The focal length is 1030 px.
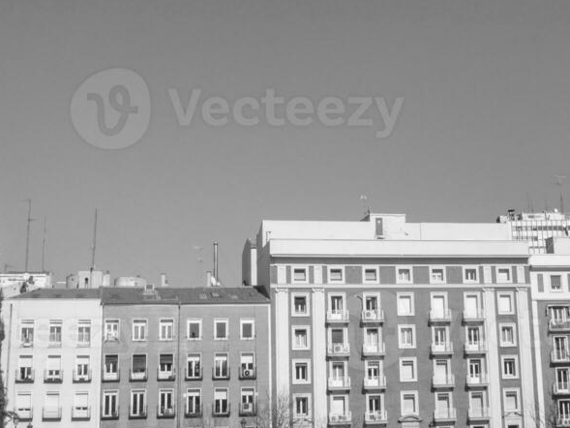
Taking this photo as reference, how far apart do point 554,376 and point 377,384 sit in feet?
38.9

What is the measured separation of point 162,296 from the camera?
215 ft

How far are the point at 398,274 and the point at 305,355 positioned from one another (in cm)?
776

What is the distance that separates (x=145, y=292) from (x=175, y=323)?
380 centimetres

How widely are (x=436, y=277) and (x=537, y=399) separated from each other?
9.80m

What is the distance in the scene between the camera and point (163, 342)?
2502 inches

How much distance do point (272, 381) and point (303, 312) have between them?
14.9 feet

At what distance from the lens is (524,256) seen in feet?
218

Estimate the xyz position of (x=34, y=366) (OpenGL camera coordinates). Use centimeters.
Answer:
(-1458, -884, -6238)

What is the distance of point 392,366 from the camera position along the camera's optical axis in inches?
2510

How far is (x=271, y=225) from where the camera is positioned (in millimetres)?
66750

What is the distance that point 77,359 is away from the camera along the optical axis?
62.8 metres

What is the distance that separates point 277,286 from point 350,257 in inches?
196

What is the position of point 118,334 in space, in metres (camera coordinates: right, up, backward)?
(-9.91, -7.16, -63.45)

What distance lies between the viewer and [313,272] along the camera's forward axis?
6477 centimetres

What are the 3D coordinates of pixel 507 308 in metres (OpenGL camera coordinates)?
(14.22, -6.02, -65.72)

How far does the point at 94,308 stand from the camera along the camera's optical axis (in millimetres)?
63690

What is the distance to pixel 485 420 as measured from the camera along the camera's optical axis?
208ft
